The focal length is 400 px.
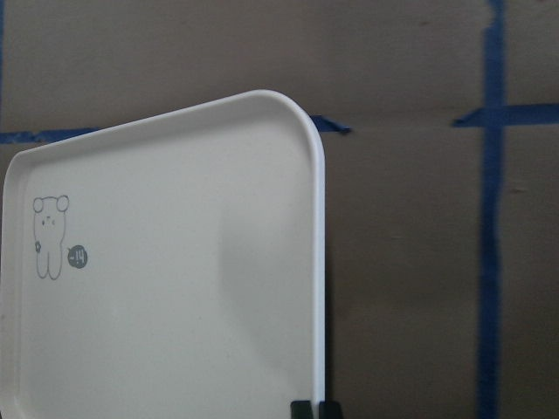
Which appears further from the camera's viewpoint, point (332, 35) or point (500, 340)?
point (332, 35)

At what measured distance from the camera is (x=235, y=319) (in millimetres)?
210

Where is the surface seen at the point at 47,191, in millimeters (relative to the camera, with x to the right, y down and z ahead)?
(-174, -12, 301)

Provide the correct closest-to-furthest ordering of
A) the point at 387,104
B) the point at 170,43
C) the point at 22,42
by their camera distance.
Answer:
the point at 387,104 < the point at 170,43 < the point at 22,42

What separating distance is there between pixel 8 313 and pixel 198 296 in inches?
7.49

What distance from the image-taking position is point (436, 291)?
209 mm

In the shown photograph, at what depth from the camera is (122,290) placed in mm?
255

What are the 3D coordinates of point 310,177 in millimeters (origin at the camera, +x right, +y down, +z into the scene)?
(14, -15, 192)

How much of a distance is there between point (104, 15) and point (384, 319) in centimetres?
29.8

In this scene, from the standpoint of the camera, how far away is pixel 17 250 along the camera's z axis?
31.6 centimetres

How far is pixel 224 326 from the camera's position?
0.701ft

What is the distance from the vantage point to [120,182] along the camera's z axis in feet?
0.859

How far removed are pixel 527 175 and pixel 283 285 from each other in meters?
0.130

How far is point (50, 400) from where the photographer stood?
0.950ft

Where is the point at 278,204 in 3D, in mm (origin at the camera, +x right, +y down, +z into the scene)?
(-1, -2, 201)

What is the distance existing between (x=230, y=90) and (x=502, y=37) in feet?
0.515

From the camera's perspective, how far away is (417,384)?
21.2 cm

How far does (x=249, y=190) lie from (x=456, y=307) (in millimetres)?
122

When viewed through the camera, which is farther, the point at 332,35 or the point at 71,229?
the point at 71,229

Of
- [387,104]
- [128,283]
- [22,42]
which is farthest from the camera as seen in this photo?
[22,42]

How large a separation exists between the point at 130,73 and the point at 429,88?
0.211 metres

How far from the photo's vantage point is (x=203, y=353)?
0.720 ft

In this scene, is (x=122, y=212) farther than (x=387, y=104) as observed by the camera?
Yes
